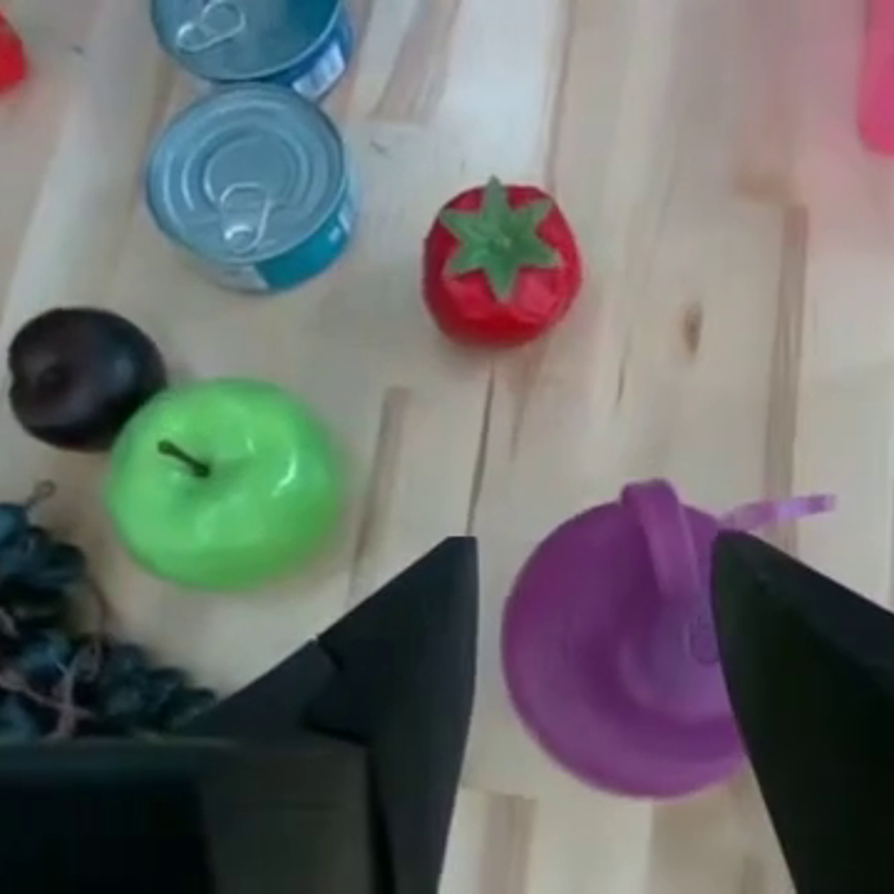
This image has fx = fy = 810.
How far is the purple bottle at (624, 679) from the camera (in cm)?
15.4
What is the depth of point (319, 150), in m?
0.34
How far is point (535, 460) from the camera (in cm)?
34.0
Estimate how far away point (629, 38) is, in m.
0.39
